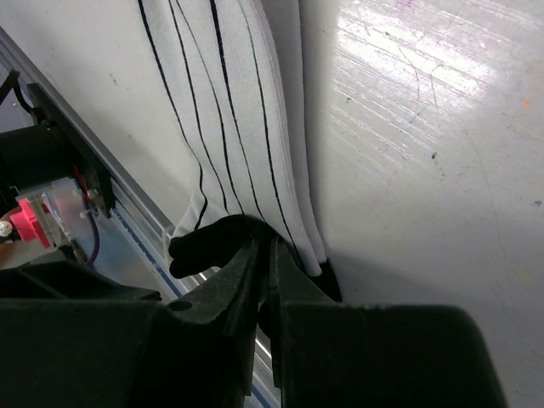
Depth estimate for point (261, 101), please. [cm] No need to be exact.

About 12 cm.

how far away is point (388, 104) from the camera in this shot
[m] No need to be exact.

Around 0.09 m.

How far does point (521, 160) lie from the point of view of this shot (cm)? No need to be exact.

7 cm, roughly.

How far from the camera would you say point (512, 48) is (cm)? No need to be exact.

7 cm or so.

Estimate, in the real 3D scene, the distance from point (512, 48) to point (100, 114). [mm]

The distance is about 290 mm.

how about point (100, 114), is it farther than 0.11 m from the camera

yes

